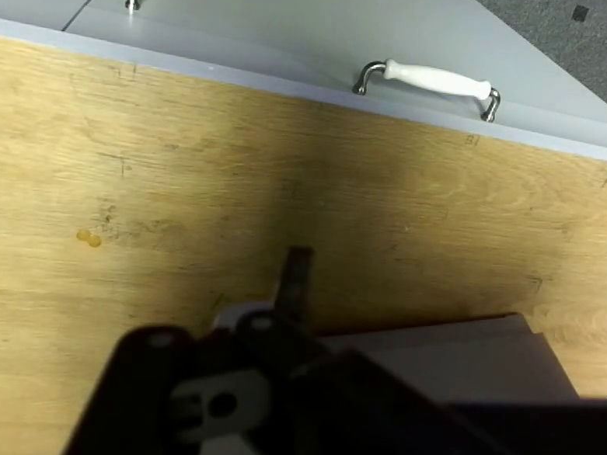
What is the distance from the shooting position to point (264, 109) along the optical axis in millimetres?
387

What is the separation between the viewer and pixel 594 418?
0.302 feet

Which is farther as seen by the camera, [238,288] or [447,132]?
[238,288]

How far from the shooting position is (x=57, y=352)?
1.609 feet

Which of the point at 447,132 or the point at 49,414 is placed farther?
the point at 49,414

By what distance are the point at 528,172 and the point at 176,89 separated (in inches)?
10.69

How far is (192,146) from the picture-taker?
397mm

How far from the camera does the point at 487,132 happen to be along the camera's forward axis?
421 millimetres

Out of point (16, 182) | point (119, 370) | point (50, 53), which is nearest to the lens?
point (119, 370)

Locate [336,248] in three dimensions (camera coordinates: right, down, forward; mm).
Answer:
(27, 17, 460)

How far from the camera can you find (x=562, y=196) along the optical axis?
1.496 ft

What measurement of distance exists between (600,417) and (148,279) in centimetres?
40.3

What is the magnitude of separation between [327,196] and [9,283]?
24.8 cm

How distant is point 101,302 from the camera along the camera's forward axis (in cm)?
46.6

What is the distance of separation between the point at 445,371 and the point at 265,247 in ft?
0.588

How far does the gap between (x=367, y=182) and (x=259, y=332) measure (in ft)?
1.048

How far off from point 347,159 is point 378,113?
41mm

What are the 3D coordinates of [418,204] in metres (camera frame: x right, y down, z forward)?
(0.091, -0.018, 0.444)

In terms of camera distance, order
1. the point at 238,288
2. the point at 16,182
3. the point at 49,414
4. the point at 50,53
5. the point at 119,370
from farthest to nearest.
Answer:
1. the point at 49,414
2. the point at 238,288
3. the point at 16,182
4. the point at 50,53
5. the point at 119,370

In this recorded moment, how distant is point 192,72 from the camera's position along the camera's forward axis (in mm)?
370

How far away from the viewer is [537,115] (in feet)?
1.585

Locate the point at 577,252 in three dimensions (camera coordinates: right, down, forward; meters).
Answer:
(0.245, 0.023, 0.492)

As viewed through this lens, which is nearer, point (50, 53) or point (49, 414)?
point (50, 53)
